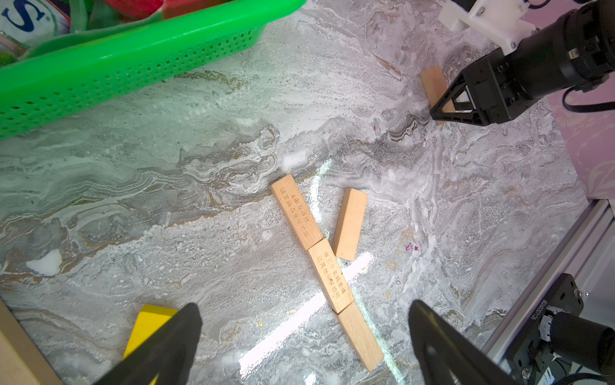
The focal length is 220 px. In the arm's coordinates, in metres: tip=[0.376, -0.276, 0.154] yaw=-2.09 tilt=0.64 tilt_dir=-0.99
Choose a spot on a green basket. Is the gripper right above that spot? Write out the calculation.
Green basket: pixel (52, 84)
Where the gripper would land: (262, 252)
Offset right in the image ≈ -0.120 m
Offset up in the image ≈ 0.102 m
Image right, in the arm's axes = (cos(yaw), sin(yaw)) = (cos(-2.09), sin(-2.09)) = (-0.496, -0.868)
Image up, in the arm's axes = (-sin(yaw), cos(yaw)) = (0.868, -0.496)
Move = offset right * image right + offset up * image up = -0.120 * (-0.496, -0.868) + 0.102 * (0.868, -0.496) = (0.148, 0.054) m
Target = tip + move = (0.376, -0.276) + (0.148, 0.054) = (0.524, -0.222) m
Distance to move = sqrt(0.148^2 + 0.054^2) = 0.158 m
Lined up (within 0.02 m)? 0.158 >= 0.02, so no
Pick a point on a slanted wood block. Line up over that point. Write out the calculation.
Slanted wood block: pixel (344, 245)
Where the gripper would land: (262, 252)
Offset right in the image ≈ 0.090 m
Offset up in the image ≈ 0.005 m
Image right, in the arm's axes = (cos(yaw), sin(yaw)) = (cos(-2.09), sin(-2.09)) = (-0.496, -0.868)
Image up, in the arm's axes = (-sin(yaw), cos(yaw)) = (0.868, -0.496)
Move = offset right * image right + offset up * image up = 0.090 * (-0.496, -0.868) + 0.005 * (0.868, -0.496) = (-0.040, -0.081) m
Target = tip + move = (0.376, -0.276) + (-0.040, -0.081) = (0.336, -0.357) m
Distance to move = sqrt((-0.040)^2 + (-0.081)^2) = 0.090 m
Lined up to begin with (within 0.02 m)? 0.090 >= 0.02, so no
